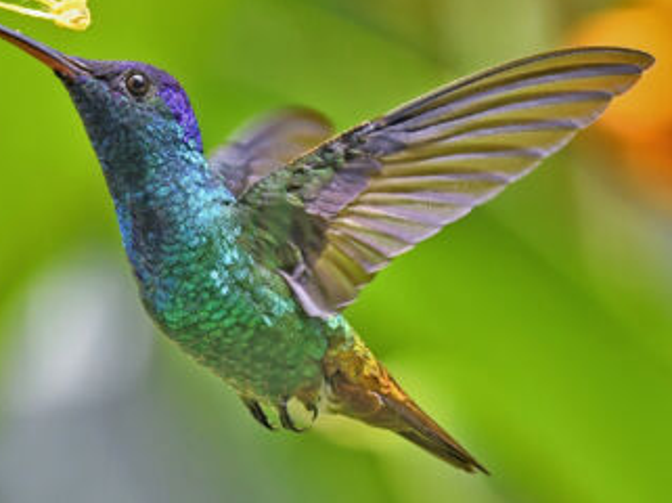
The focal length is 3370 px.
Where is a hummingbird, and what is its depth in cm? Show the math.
Pixel: (312, 216)
Opposite edges: (130, 254), (652, 59)
Span in pixels = √((652 - 130)² + (254 - 59)²) = 557 px
Real span ≈ 7.6 cm
Distance from the camera = focal length · real span / span in pixels = 3370 · 7.6 / 557 = 46.0 cm
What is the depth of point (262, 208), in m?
0.468
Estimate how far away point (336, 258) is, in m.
0.465
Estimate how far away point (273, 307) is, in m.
0.463
